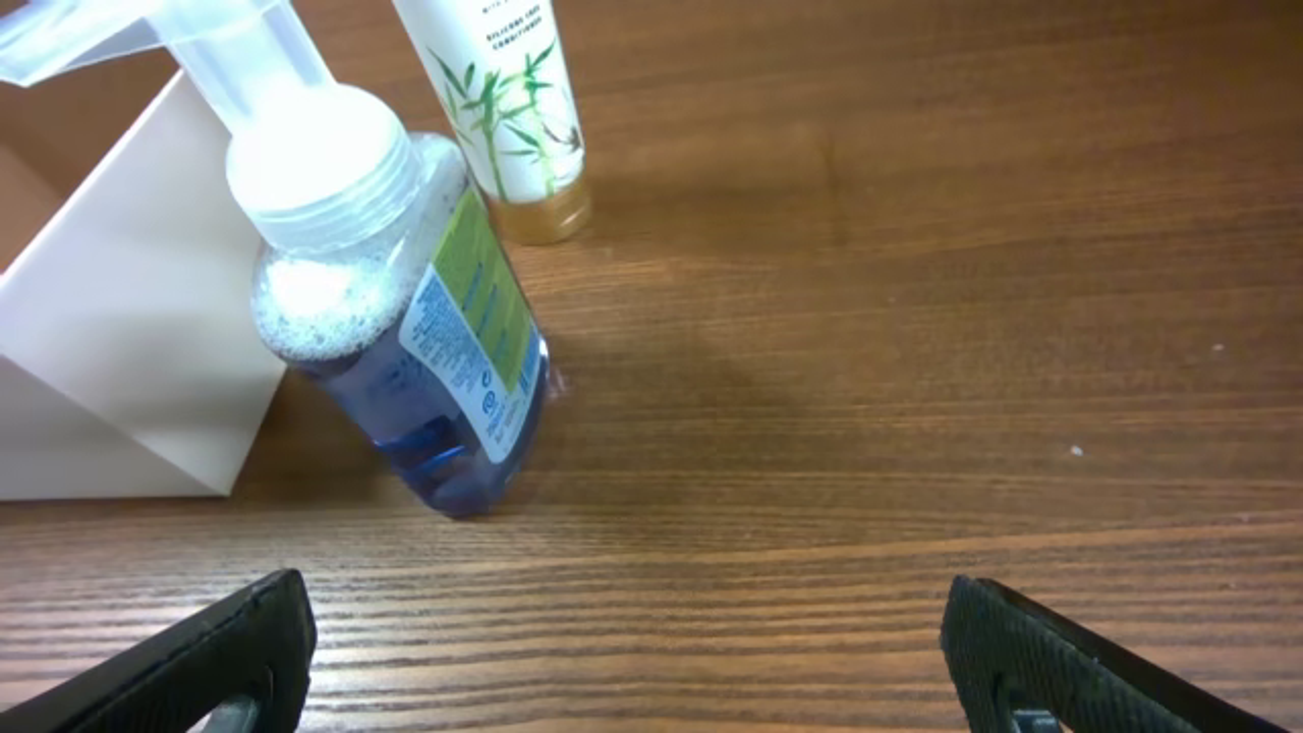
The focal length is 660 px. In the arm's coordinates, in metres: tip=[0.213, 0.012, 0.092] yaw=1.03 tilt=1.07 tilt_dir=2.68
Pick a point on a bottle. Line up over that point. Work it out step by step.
Bottle: pixel (485, 41)
Where the gripper would land: (700, 724)
Error right in the picture: about -0.062 m
Error up in the picture: about 0.202 m
Picture right, in the arm's axes = (cos(yaw), sin(yaw)) = (cos(1.03), sin(1.03)) = (0.515, 0.857)
Picture up, in the arm's axes = (-sin(yaw), cos(yaw)) = (-0.857, 0.515)
Move = error right * picture right + error up * picture up = -0.062 * (0.515, 0.857) + 0.202 * (-0.857, 0.515) = (-0.205, 0.051) m
Target = tip + move = (0.213, 0.012) + (-0.205, 0.051) = (0.008, 0.063) m
Distance to move = sqrt((-0.205)^2 + 0.051^2) = 0.211 m
Lined up to begin with (within 0.02 m)? 0.211 >= 0.02, so no
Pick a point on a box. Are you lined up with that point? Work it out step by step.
Box: pixel (137, 365)
Where the gripper would land: (700, 724)
Error right in the picture: about -0.165 m
Error up in the picture: about 0.090 m
Picture right, in the arm's axes = (cos(yaw), sin(yaw)) = (cos(1.03), sin(1.03)) = (0.515, 0.857)
Picture up, in the arm's axes = (-sin(yaw), cos(yaw)) = (-0.857, 0.515)
Move = error right * picture right + error up * picture up = -0.165 * (0.515, 0.857) + 0.090 * (-0.857, 0.515) = (-0.162, -0.095) m
Target = tip + move = (0.213, 0.012) + (-0.162, -0.095) = (0.051, -0.083) m
Distance to move = sqrt((-0.162)^2 + (-0.095)^2) = 0.188 m
Lined up (within 0.02 m)? 0.188 >= 0.02, so no
